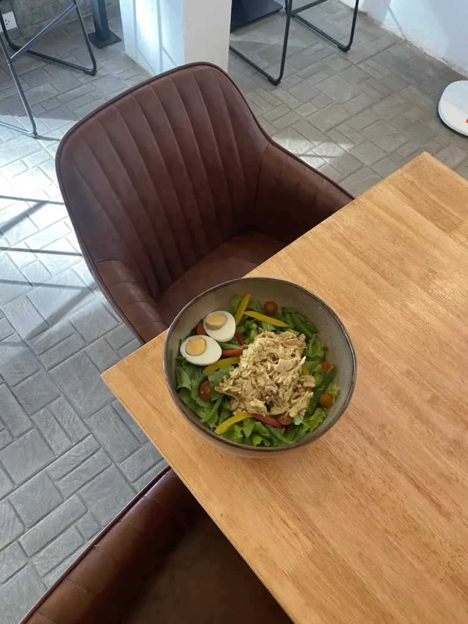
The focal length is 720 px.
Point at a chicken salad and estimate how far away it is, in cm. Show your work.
Pixel: (257, 374)
Opposite edges: (181, 345), (333, 403)
Apparent span = sqrt((333 - 181)^2 + (403 - 345)^2) = 163 px
Real span ≈ 19.4 cm
Distance = focal length * real span / apparent span = 720 * 19.4 / 163 = 85.7 cm
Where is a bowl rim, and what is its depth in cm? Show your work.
Pixel: (237, 443)
Opposite edges: (164, 350), (353, 391)
Apparent span = sqrt((353 - 164)^2 + (391 - 350)^2) = 193 px
Real span ≈ 21.8 cm
Distance = focal length * real span / apparent span = 720 * 21.8 / 193 = 81.3 cm
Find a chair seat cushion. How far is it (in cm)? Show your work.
Pixel: (217, 270)
Opposite edges: (159, 308), (271, 237)
Apparent span = sqrt((271 - 159)^2 + (308 - 237)^2) = 133 px
Real span ≈ 23.8 cm
Distance = focal length * real span / apparent span = 720 * 23.8 / 133 = 128.8 cm
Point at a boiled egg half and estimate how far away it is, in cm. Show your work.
Pixel: (200, 350)
Opposite edges: (180, 347), (220, 353)
Apparent span = sqrt((220 - 180)^2 + (353 - 347)^2) = 40 px
Real span ≈ 4.9 cm
Distance = focal length * real span / apparent span = 720 * 4.9 / 40 = 88.2 cm
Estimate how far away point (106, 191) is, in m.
1.070
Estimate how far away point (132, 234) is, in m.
1.129
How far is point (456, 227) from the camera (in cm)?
105.6
